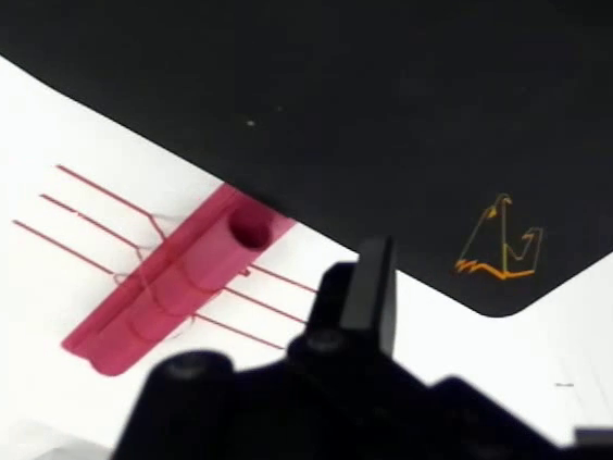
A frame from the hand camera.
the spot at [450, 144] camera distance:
344 millimetres
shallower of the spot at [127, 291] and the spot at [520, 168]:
the spot at [520, 168]
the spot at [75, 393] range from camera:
548 millimetres
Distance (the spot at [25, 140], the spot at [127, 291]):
109 millimetres
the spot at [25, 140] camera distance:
380 millimetres
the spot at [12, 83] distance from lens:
354 millimetres
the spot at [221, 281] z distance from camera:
401 millimetres
